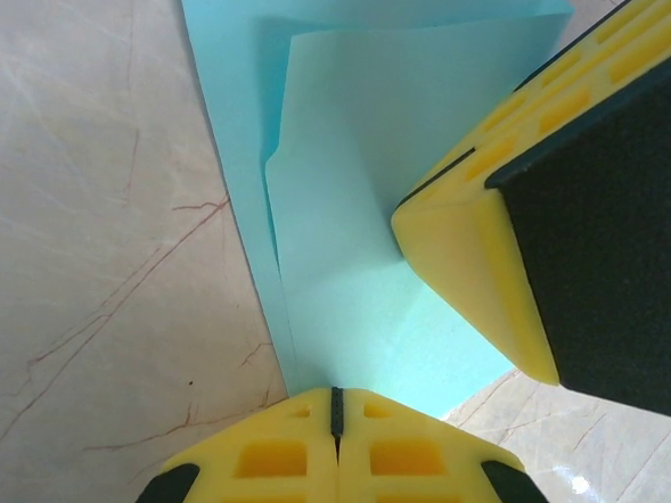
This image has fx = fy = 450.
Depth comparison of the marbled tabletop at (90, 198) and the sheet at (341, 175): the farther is the sheet.
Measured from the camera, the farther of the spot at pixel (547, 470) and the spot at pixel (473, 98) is the spot at pixel (547, 470).
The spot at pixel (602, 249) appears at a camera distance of 5.4 cm.
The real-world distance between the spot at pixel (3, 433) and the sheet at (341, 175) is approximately 7.0 cm.
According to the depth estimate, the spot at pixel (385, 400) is 8.3 cm from the camera.
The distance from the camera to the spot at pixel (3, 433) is 6.7 cm.
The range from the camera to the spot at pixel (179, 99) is 7.3 cm.
